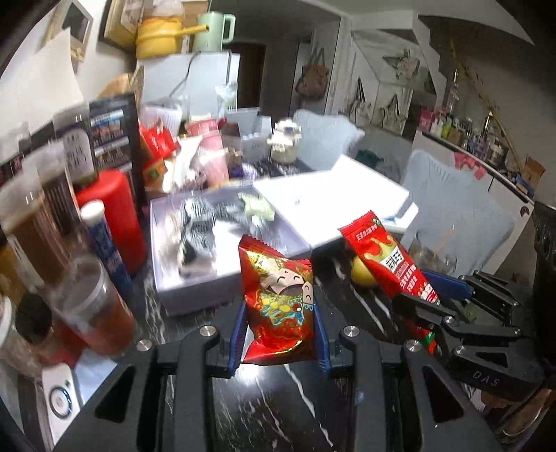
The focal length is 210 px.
In a mirror-image copy of this photo, is the small red snack packet near (x=277, y=283) to the right or left of the red canister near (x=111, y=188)?
A. right
B. left
Answer:
B
Suppose the red canister and the small red snack packet near (x=277, y=283) were aligned directly in front of the lens, one behind the other. Which would be hidden, the red canister or the small red snack packet near (x=277, y=283)?
A. the small red snack packet
B. the red canister
Answer:
B
If you cut the photo vertically between the small red snack packet near (x=277, y=283) and the red canister, would the red canister be on the right-hand piece?
A. no
B. yes
Answer:
A
If fog creeps into the image from the top edge, which of the small red snack packet near (x=277, y=283) or the red canister is swallowed first?
A. the red canister
B. the small red snack packet
Answer:
A
If the small red snack packet near (x=277, y=283) and the red canister were lined up directly in front of the lens without changing how far each is from it, which would stay fully visible, the red canister or the small red snack packet near (x=277, y=283)?
A. the small red snack packet
B. the red canister
Answer:
A
